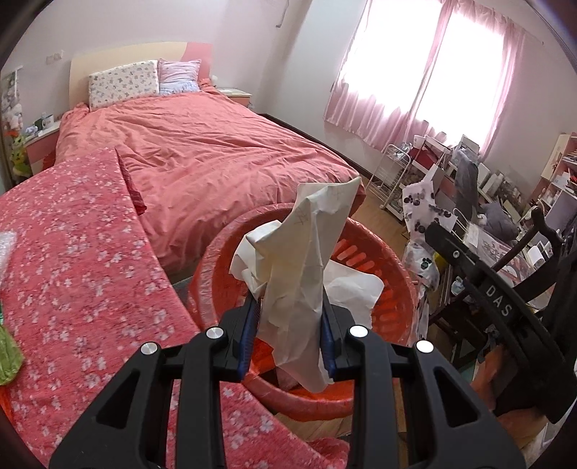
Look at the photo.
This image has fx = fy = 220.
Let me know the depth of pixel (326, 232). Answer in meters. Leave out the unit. 0.096
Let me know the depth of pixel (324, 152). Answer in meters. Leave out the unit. 1.159
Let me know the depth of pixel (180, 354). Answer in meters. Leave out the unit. 0.066
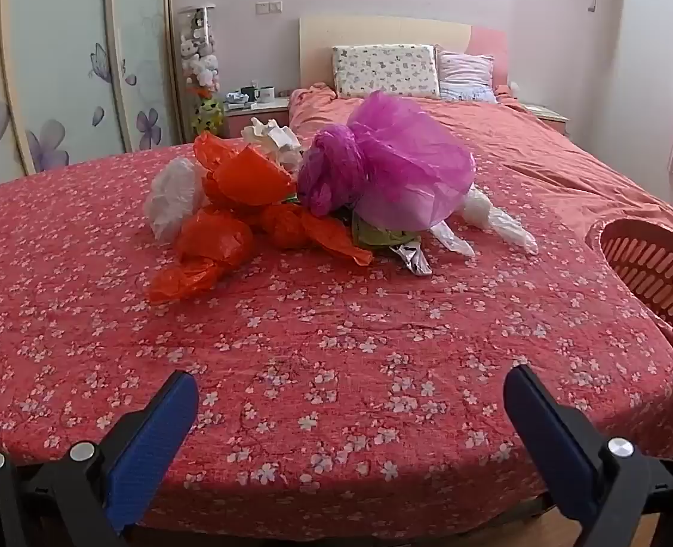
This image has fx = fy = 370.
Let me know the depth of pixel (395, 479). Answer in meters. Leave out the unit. 0.149
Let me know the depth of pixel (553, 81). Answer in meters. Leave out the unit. 2.387
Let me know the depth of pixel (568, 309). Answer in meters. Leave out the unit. 0.226
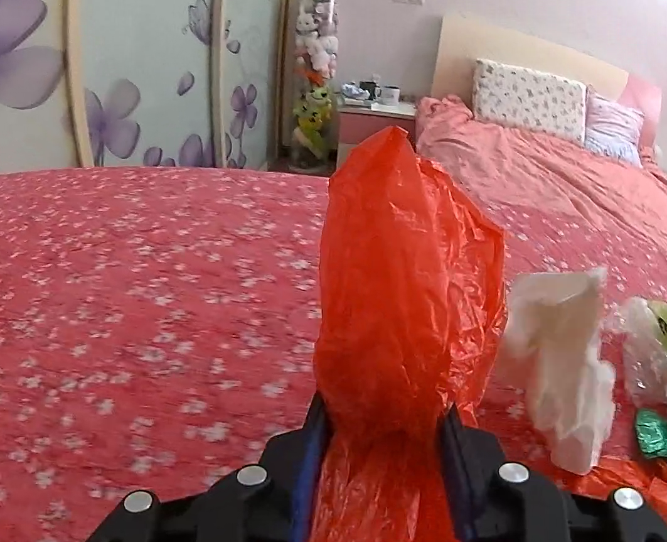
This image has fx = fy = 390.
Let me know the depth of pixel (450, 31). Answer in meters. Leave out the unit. 1.806
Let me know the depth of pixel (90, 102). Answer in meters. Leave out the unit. 0.794
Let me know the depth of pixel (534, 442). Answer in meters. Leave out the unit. 0.174
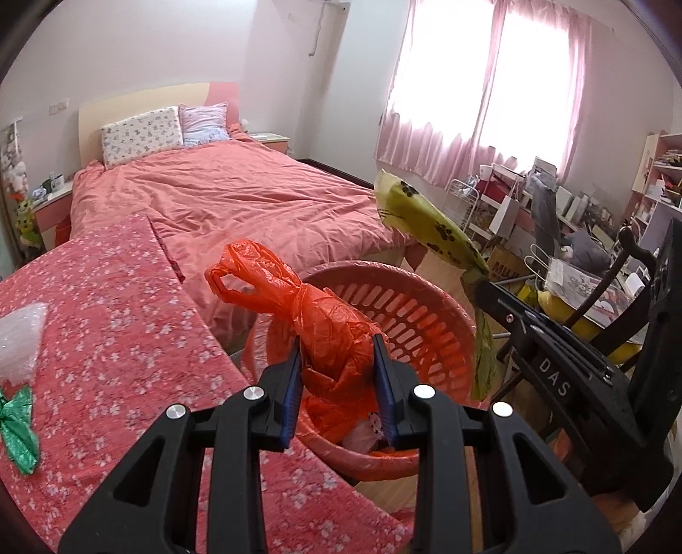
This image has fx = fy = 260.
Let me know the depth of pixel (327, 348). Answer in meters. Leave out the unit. 0.105
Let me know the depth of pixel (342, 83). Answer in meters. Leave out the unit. 2.407
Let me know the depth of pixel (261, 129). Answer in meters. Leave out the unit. 2.437
